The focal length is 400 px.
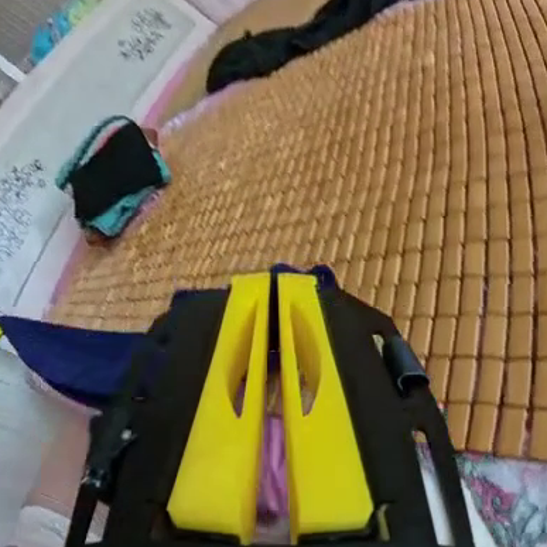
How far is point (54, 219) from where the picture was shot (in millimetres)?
1231

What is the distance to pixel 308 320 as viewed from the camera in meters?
0.10

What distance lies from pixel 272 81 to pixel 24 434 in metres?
1.40

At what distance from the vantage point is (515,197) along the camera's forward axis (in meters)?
0.34

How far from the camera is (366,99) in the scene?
23.55 inches

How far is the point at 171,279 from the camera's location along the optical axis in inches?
27.26

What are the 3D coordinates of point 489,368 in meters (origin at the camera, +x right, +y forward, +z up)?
(0.174, 0.287, -0.075)

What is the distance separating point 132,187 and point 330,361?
35.95 inches

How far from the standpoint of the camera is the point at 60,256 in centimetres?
123.1

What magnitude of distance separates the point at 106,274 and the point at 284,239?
575mm

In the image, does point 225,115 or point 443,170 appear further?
point 225,115

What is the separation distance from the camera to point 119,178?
2.978 feet

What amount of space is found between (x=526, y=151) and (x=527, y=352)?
221 mm

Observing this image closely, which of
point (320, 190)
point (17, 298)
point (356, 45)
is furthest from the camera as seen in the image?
point (17, 298)

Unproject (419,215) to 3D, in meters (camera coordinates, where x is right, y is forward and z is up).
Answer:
(0.157, 0.411, 0.062)

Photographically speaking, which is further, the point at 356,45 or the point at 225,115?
the point at 225,115

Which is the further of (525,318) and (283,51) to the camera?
(283,51)

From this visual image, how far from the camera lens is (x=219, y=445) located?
0.07 m

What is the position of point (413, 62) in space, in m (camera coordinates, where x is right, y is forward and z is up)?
(0.226, 0.568, 0.338)

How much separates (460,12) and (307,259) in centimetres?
52.2

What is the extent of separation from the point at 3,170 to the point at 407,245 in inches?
52.15

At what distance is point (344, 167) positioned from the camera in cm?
54.9

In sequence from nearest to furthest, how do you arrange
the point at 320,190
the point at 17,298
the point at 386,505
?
the point at 386,505, the point at 320,190, the point at 17,298
